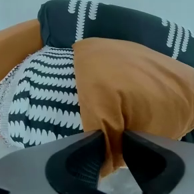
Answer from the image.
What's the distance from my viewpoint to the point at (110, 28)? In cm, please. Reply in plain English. About 52.0 centimetres from the camera.
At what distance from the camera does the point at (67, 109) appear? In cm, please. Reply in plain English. Approximately 29.5 centimetres.
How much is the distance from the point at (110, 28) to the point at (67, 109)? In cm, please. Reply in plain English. roughly 52.6 centimetres
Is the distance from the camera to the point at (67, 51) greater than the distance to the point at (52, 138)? Yes.
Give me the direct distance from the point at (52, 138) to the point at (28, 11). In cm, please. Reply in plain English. That's roughly 89.3 centimetres.
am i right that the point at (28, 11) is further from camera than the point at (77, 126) Yes.
